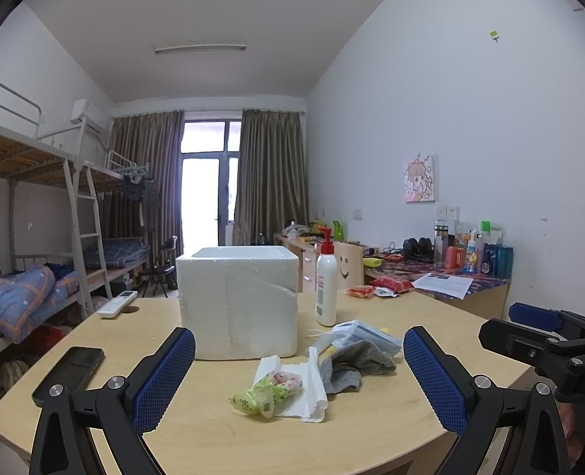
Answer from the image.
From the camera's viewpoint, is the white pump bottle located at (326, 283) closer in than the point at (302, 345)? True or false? False.
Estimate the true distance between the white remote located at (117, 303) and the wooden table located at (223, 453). Approximately 50 cm.
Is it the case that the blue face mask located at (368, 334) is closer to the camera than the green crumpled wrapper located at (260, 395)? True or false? False.
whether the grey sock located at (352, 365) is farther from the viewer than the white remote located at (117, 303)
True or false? False.
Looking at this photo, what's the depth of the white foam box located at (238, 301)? Approximately 34 cm.
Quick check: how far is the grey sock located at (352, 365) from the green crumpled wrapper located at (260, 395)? Approximately 16 cm.
